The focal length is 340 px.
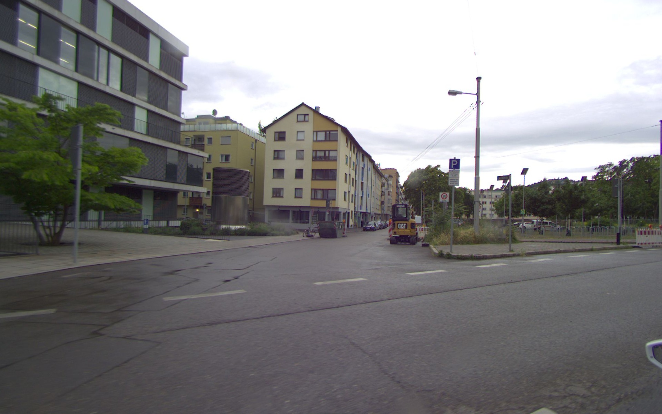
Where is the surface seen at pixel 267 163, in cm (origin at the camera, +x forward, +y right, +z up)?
(5179, -1014, 676)

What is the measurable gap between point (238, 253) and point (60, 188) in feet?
22.3

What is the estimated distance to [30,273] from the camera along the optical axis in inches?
301

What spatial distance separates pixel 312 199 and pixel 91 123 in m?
37.0

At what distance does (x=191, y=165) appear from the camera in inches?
1377

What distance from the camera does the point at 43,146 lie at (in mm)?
11737

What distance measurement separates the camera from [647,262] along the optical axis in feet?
36.3

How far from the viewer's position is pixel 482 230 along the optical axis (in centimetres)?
2079

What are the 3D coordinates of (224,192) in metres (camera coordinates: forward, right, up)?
(30.38, -9.78, 1.46)

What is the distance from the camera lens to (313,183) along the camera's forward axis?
164 feet

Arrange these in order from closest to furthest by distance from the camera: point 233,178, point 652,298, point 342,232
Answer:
1. point 652,298
2. point 233,178
3. point 342,232

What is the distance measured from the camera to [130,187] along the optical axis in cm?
3113

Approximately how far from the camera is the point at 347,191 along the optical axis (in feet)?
189

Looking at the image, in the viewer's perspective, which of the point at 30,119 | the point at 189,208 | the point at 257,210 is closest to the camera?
the point at 30,119

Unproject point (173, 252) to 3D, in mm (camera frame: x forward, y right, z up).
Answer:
(12268, -5782, -1480)

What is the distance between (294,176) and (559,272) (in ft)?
143

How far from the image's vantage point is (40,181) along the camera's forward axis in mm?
12318

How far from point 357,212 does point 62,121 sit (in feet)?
179

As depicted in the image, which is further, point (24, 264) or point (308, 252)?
point (308, 252)

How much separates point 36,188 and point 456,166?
1579 cm

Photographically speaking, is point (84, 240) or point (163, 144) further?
point (163, 144)

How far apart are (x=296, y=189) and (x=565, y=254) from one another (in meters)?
40.3

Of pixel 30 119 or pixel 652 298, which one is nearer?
pixel 652 298
